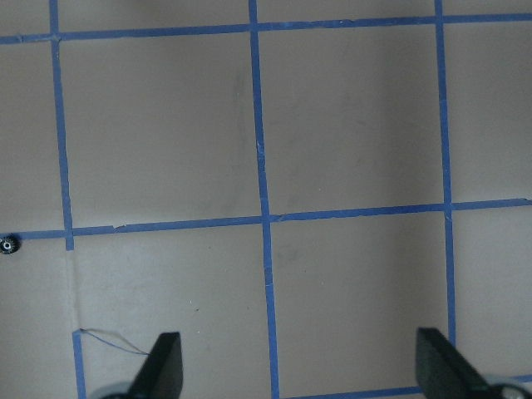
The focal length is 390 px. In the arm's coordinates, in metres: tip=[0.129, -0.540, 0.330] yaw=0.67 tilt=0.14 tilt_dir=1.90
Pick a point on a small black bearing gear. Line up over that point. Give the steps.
Small black bearing gear: pixel (10, 244)
Spot straight below the gripper: (266, 251)
Error right in the picture ≈ -0.312 m
Error up in the picture ≈ 0.018 m
Picture right, in the arm's axes = (cos(yaw), sin(yaw)) = (cos(0.67), sin(0.67)) = (0.784, 0.621)
Picture up, in the arm's axes = (-sin(yaw), cos(yaw)) = (-0.621, 0.784)
Move = error right · picture right + error up · picture up = -0.312 · (0.784, 0.621) + 0.018 · (-0.621, 0.784) = (-0.256, -0.180) m
Goal = tip + move = (0.129, -0.540) + (-0.256, -0.180) = (-0.127, -0.720) m
Distance to move = √((-0.256)² + (-0.180)²) = 0.313 m
Lined up to begin with (within 0.02 m)? 0.313 ≥ 0.02, so no
